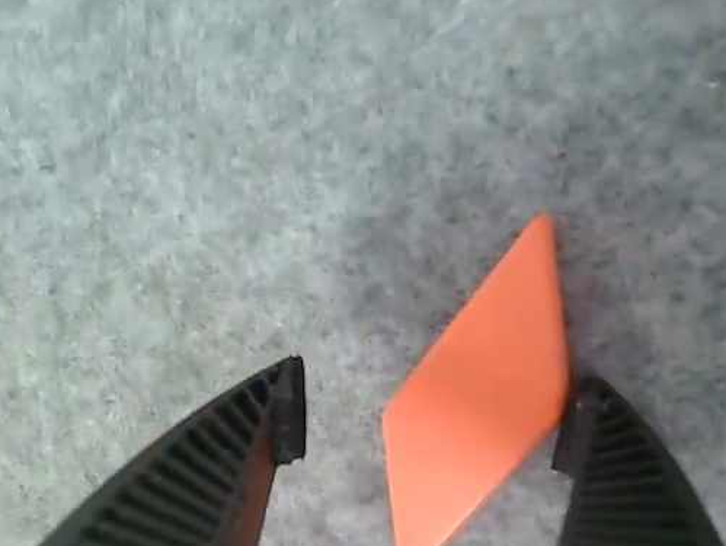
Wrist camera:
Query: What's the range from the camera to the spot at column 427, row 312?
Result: 13.2 cm
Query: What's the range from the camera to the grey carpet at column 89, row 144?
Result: 17.5 cm
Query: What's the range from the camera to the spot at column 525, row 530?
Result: 12.5 cm
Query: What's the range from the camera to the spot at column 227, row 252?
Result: 15.4 cm
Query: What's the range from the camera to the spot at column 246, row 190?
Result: 15.1 cm
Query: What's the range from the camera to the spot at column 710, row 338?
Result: 10.9 cm
